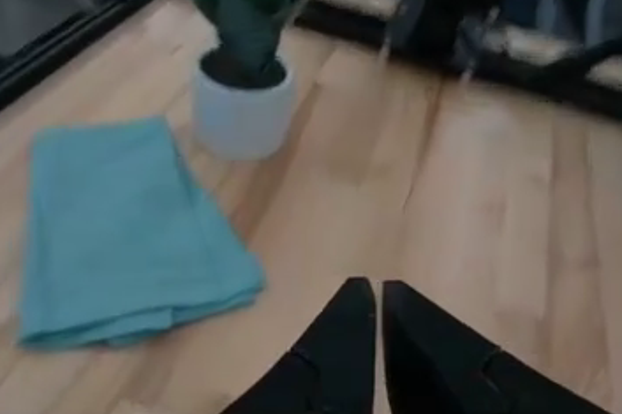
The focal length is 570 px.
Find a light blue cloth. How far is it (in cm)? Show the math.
Location: (140, 265)
Edges: (27, 243), (227, 221)
Apparent size = sqrt((227 - 27)**2 + (243 - 221)**2) = 201 px
Actual size ~ 14.9 cm
Depth = focal length * actual size / apparent size = 570 * 14.9 / 201 = 42.3 cm
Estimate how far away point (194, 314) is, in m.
0.405
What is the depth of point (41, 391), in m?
0.352
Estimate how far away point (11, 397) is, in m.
0.347
